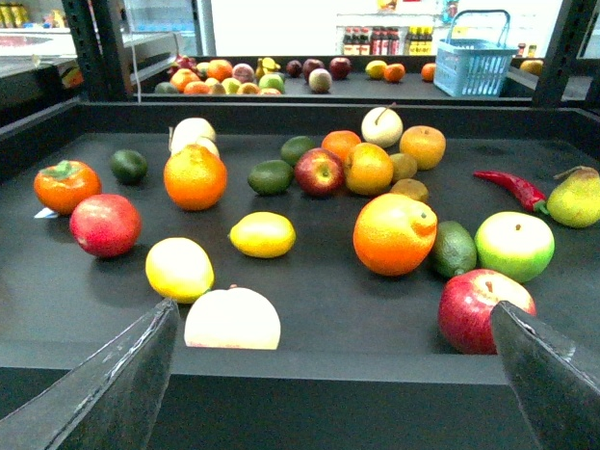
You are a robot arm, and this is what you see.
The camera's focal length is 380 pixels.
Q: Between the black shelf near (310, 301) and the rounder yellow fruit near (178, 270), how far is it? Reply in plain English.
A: The distance is about 6 in.
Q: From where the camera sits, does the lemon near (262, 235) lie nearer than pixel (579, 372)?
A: no
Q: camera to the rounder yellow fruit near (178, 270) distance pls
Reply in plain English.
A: Depth: 16 in.
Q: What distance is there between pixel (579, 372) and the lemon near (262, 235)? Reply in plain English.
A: ~17 in
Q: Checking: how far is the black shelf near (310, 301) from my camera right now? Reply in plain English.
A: Its depth is about 17 in.
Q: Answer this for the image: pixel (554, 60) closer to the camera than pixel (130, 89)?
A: yes
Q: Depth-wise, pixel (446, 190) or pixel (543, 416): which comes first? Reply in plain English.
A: Pixel (543, 416) is closest.
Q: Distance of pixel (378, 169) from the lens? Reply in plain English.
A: I'd say 25 in.
